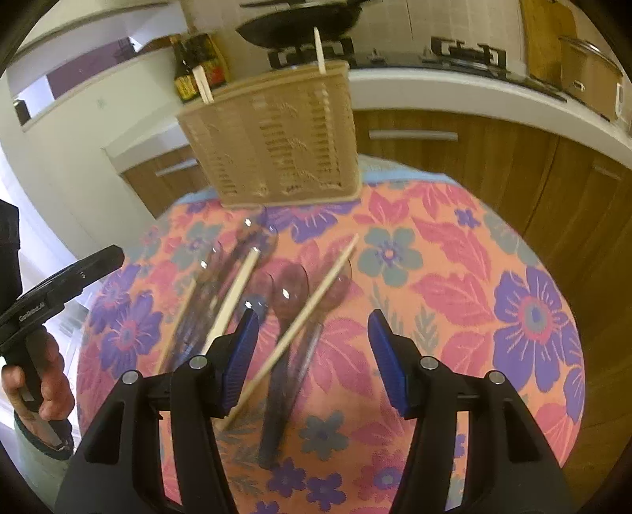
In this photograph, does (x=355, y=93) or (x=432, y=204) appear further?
(x=355, y=93)

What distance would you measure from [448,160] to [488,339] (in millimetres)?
321

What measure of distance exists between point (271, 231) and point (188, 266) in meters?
0.110

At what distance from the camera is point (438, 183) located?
0.257 metres

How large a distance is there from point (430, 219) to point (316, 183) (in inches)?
5.02

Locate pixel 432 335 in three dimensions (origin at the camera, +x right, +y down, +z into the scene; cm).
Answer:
(8.9, 5.9, 16.3)

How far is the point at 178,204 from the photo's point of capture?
0.351m

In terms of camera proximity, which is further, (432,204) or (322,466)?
(432,204)

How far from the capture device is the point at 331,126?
20.0 cm

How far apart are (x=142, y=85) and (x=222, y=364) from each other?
0.856 meters

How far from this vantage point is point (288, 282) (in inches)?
7.99

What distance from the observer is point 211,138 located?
22.2 centimetres

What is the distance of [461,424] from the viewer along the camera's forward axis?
116mm

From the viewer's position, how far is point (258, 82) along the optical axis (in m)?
0.227

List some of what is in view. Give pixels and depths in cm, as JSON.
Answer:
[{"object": "tan slatted utensil basket", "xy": [277, 138], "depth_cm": 21.5}]

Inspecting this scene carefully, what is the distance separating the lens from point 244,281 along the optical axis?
0.710 ft

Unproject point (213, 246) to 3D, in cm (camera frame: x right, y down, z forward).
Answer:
(-12.0, -1.3, 27.1)

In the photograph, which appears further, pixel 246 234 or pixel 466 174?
pixel 466 174
